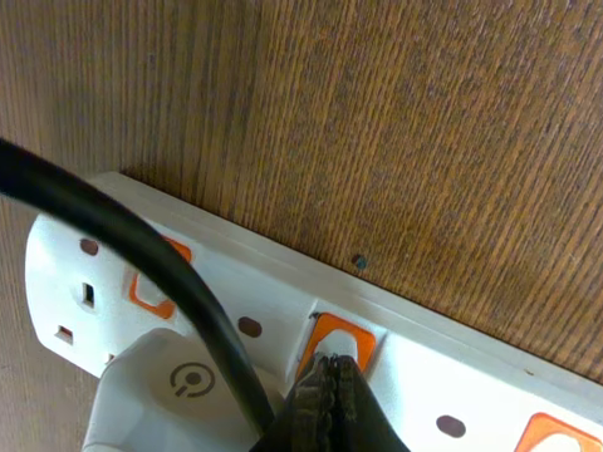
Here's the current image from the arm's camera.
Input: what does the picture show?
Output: a dark gripper tip is over an orange-framed switch on a white power strip, with a white plug and a black cable nearby on a brown wood-grain surface.
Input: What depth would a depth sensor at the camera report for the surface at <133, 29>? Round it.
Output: Roughly 0.12 m.
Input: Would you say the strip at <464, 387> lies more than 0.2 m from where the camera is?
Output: no
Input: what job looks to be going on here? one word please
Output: switching
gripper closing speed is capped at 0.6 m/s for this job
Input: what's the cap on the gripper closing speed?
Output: 0.6 m/s
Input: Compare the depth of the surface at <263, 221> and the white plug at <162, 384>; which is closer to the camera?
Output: The white plug at <162, 384>, it seems.
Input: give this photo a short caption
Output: gripper at a power strip switch
